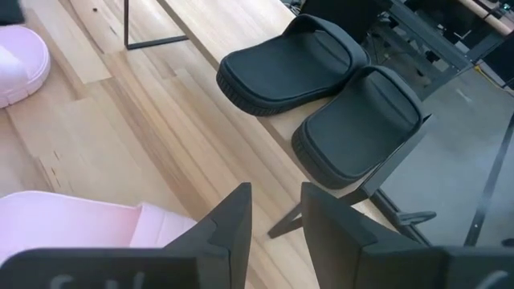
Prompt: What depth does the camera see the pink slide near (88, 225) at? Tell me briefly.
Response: I'd estimate 28.5 cm.

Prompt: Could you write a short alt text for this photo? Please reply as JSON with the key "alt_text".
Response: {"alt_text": "A gripper's dark fingers above a wooden tabletop with a pair of black slides and partly visible pink footwear"}

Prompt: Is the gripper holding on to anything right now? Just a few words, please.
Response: No, it looks empty

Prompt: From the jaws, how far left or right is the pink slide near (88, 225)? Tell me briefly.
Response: From here, 19.5 cm left.

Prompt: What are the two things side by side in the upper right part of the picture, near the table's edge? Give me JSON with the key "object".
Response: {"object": "a pair of black slide sandals"}

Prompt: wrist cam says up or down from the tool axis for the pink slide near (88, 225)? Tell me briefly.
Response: Looks like down.

